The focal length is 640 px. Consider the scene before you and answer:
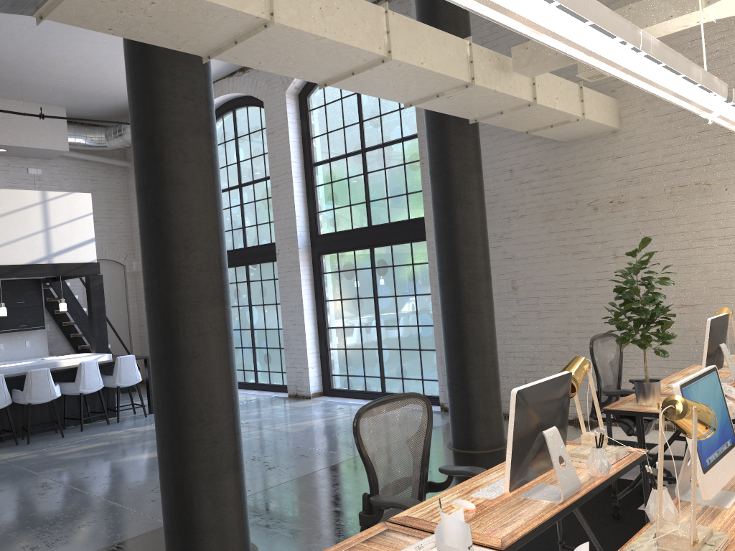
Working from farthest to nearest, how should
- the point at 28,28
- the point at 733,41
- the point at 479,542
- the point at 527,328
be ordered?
the point at 28,28, the point at 527,328, the point at 733,41, the point at 479,542

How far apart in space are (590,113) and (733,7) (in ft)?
6.97

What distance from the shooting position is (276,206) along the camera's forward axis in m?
10.1

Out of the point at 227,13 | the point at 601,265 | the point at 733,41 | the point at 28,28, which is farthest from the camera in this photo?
the point at 28,28

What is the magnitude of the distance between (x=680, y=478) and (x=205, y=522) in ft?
8.71

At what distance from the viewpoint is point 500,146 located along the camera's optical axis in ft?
23.9

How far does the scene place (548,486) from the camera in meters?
2.74

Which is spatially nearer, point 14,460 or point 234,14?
point 234,14

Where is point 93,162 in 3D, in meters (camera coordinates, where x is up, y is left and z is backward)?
(2.50, 5.57, -12.95)

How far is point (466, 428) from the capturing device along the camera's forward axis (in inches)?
240

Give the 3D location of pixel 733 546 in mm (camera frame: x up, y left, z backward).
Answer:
(-839, -1174, -2044)

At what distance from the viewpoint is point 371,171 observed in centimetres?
910

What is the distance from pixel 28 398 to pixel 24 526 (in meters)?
3.59

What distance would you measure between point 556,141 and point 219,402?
471cm

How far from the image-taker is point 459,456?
594 cm

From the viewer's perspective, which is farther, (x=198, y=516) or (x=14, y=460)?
(x=14, y=460)

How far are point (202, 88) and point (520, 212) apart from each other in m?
4.24

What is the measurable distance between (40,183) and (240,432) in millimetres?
10191

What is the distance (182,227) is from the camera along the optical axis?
3823 millimetres

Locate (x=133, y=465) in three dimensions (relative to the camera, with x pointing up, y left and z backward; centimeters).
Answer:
(-187, 242, -660)

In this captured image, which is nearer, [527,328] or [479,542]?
[479,542]

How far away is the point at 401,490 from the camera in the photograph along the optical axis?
3275 mm

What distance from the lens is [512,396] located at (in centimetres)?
247
